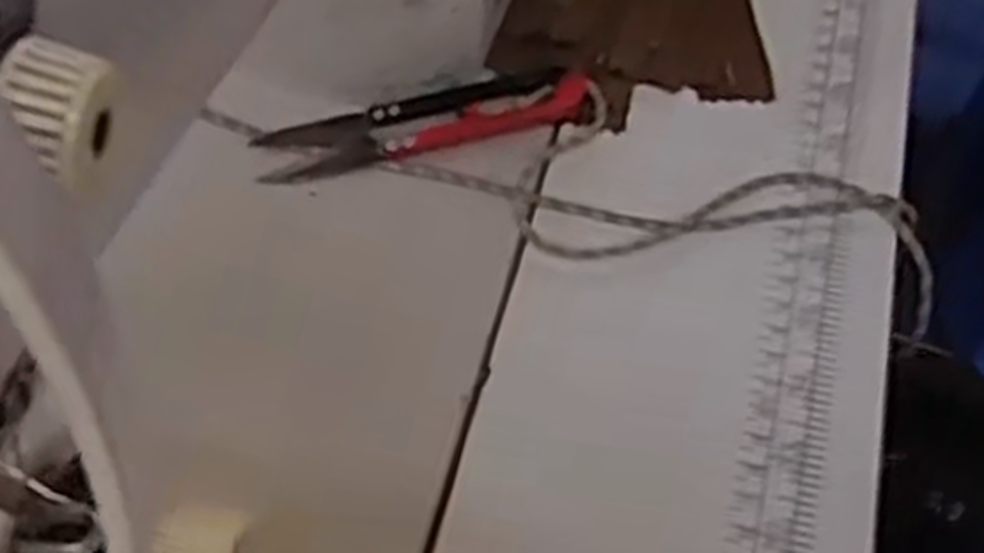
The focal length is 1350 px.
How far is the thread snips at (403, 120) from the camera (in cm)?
43.0
